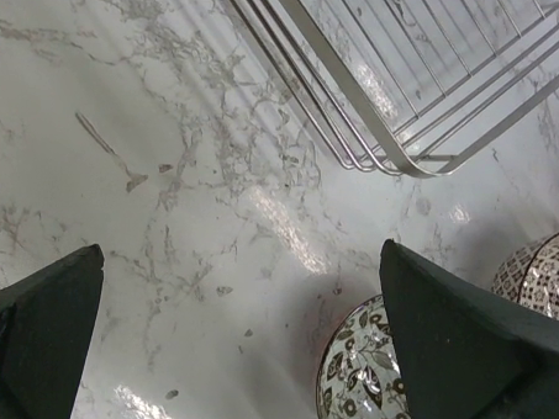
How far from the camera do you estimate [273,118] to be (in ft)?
1.112

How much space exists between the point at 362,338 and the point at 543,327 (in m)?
0.264

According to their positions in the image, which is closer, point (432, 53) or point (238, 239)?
point (238, 239)

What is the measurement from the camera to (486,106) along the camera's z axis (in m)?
0.399

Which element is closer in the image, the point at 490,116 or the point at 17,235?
the point at 17,235

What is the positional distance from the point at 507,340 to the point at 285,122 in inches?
10.90

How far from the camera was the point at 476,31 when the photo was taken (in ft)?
1.320

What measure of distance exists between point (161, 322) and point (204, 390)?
0.174 ft

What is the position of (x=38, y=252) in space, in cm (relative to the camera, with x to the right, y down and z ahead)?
(-14.6, 2.6, 28.4)

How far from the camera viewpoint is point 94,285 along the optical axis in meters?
0.138

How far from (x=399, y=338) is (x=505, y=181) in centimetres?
31.4

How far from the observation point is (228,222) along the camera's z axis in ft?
1.065

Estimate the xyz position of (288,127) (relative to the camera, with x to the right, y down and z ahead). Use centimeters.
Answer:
(0.6, -5.8, 34.2)

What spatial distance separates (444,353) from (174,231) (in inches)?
9.17

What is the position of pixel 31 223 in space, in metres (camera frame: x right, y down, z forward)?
(-0.151, 0.009, 0.283)

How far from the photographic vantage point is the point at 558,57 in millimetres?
430

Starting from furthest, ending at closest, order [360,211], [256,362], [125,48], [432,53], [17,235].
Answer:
[432,53] → [360,211] → [256,362] → [125,48] → [17,235]

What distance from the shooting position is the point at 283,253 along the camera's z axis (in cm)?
33.7

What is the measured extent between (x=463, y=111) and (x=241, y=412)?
0.283 metres

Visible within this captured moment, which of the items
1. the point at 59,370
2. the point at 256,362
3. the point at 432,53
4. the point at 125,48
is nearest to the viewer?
the point at 59,370

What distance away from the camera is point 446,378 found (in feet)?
0.340

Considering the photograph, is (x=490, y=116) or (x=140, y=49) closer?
(x=140, y=49)

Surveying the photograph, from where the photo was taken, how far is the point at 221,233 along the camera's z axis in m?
0.323
